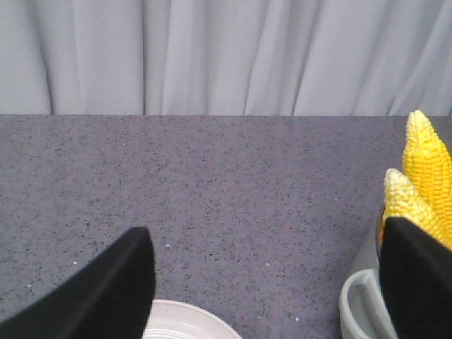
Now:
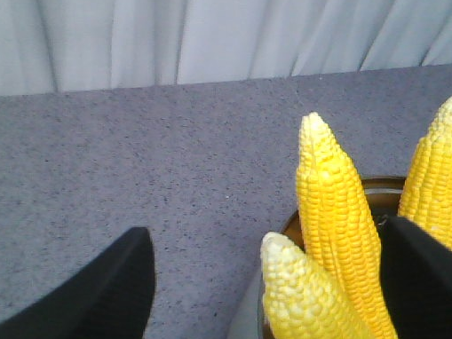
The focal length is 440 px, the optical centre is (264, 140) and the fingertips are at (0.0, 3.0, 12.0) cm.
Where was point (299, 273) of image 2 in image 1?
[410, 193]
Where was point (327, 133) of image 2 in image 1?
[427, 124]
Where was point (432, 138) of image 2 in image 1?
out of view
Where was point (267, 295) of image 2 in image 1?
[387, 210]
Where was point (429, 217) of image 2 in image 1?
out of view
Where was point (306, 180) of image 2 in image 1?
[411, 156]
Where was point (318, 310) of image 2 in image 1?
[422, 218]
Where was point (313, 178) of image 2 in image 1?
[416, 154]
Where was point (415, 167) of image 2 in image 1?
out of view
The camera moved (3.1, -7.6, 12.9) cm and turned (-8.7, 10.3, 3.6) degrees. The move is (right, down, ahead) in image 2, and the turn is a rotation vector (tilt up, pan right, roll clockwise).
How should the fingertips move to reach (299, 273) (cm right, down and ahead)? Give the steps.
Match in image 1: (410, 193)
Lens distortion: small
Without the rotation = (410, 193) rotated by (8.7, -10.3, -3.6) degrees = (326, 119)
Disparity in y = 119 - 273 = -154 px
Pixels from centre = 119 - 140 = -21 px
Depth = (focal length * move down - pixels from centre * move ahead) / disparity = (440 * (-7.6) - (-21) * 12.9) / (-154) = (-3344 - (-270.9)) / (-154) = -3073.1 / (-154) = 20.0 cm
Right of the camera = (x - centre x) * depth / focal length = (299 - 264) * 20.0 / 440 = 1.6 cm
Down from the camera = (y - centre y) * depth / focal length = (273 - 140) * 20.0 / 440 = 6.0 cm
Offset = (right, down, depth) - fingertips = (1.6, 6.0, 20.0) - (0.0, 3.0, 12.0) = (1.6, 3.0, 8.0) cm
Between the fingers? no
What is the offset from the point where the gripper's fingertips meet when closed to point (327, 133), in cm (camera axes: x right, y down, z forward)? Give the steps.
Match in image 1: (427, 124)
Lens distortion: small
Without the rotation = (427, 124) rotated by (8.7, -10.3, -3.6) degrees = (341, 51)
Disparity in y = 51 - 133 = -82 px
Pixels from centre = 51 - 140 = -89 px
Depth = (focal length * move down - pixels from centre * move ahead) / disparity = (440 * (-7.6) - (-89) * 12.9) / (-82) = (-3344 - (-1148.1)) / (-82) = -2195.9 / (-82) = 26.8 cm
Right of the camera = (x - centre x) * depth / focal length = (327 - 264) * 26.8 / 440 = 3.8 cm
Down from the camera = (y - centre y) * depth / focal length = (133 - 140) * 26.8 / 440 = -0.4 cm
Offset = (right, down, depth) - fingertips = (3.8, -0.4, 26.8) - (0.0, 3.0, 12.0) = (3.8, -3.4, 14.8) cm
Between the fingers? no
